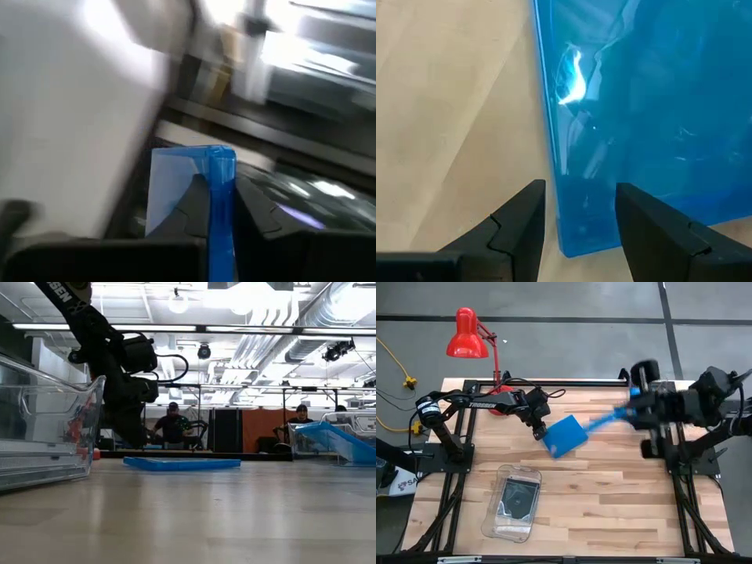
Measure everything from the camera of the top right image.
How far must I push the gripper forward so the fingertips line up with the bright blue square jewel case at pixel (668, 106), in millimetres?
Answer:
~48 millimetres
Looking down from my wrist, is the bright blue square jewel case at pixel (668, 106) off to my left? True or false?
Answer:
false
